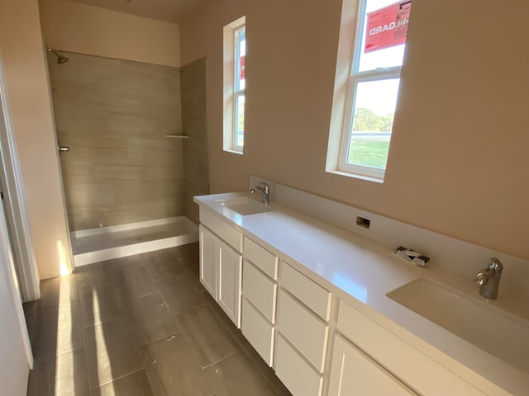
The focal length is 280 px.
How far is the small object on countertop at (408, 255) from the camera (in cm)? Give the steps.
Endpoints: (395, 249), (428, 263)
Real size ≈ 16.8 cm
Apparent size = √((428 - 395)² + (263 - 249)²) = 36 px
Depth = focal length × real size / apparent size = 280 × 16.8 / 36 = 130.7 cm
